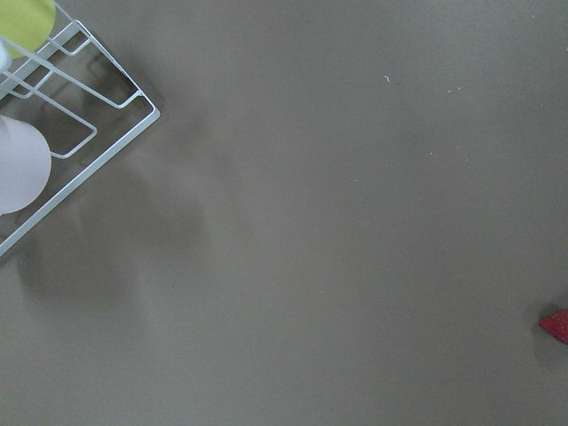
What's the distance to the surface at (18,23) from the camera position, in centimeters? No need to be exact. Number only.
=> 32
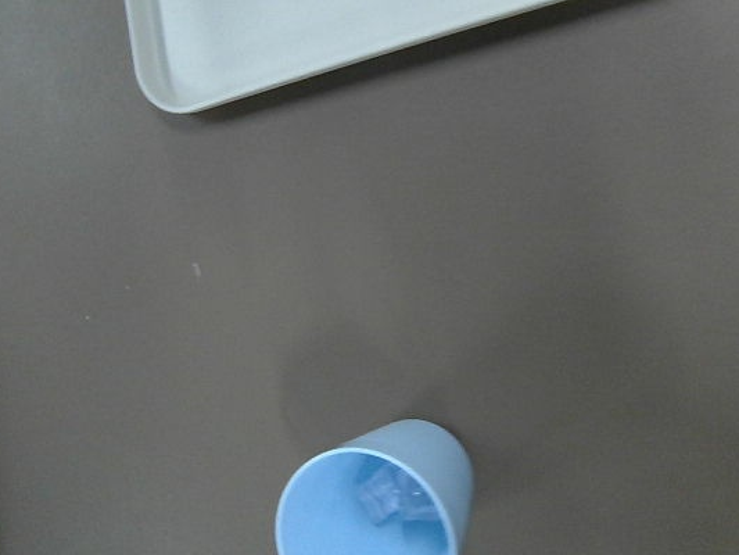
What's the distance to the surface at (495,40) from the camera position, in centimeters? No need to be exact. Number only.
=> 31
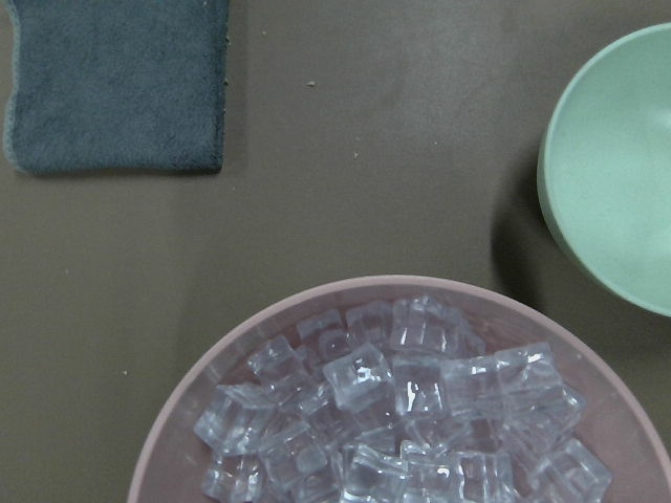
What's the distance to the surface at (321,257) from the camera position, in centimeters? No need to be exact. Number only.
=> 28
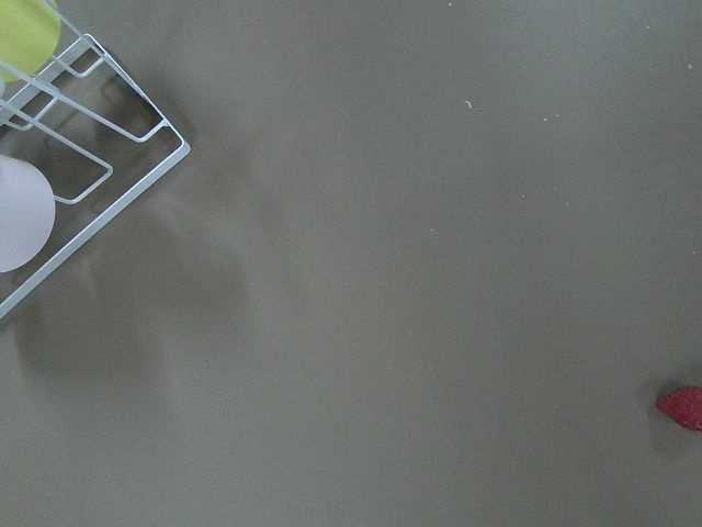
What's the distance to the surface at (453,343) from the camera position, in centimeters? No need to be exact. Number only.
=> 38
